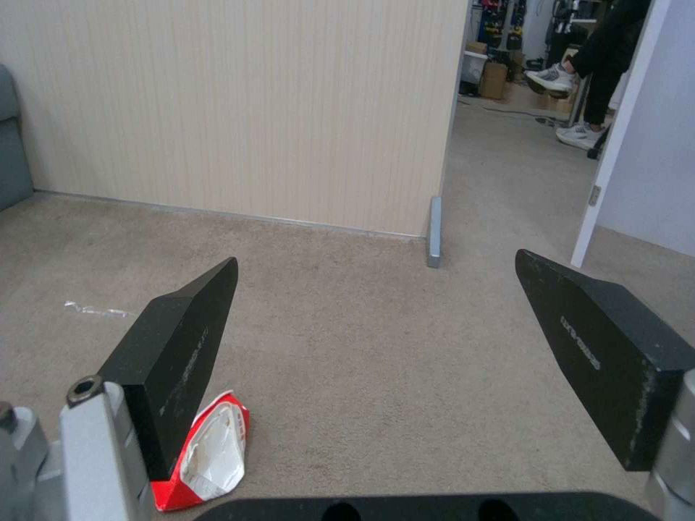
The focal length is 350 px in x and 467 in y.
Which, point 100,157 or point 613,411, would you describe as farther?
point 100,157

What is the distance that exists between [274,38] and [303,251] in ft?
1.400

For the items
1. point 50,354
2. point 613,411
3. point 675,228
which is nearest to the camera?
point 613,411

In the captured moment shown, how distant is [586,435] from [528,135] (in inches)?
83.80

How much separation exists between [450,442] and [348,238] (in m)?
0.598

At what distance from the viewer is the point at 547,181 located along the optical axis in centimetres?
172.6

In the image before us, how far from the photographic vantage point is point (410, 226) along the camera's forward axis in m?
1.128

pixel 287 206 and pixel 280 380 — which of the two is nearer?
pixel 280 380

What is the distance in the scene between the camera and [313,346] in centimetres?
73.4

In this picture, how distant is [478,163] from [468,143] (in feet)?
0.956

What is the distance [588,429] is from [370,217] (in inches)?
27.38

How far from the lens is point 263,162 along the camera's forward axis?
3.474 ft

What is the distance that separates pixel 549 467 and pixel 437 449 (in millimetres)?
185

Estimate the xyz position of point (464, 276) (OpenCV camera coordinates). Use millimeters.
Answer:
(330, 34, 1010)

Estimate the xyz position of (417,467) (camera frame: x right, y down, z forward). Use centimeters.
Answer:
(10.8, 24.6, 55.4)

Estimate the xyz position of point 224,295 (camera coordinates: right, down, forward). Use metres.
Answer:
(-0.044, 0.009, 0.123)

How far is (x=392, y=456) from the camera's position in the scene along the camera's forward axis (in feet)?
1.851

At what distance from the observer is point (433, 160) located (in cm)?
102.9

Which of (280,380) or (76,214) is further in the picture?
(76,214)

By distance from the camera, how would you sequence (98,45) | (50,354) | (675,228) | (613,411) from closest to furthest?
(613,411) → (50,354) → (98,45) → (675,228)

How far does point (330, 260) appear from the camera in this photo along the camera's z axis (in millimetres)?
998

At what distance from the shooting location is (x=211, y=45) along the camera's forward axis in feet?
2.982

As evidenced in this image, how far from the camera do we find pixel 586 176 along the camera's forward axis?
73.25 inches
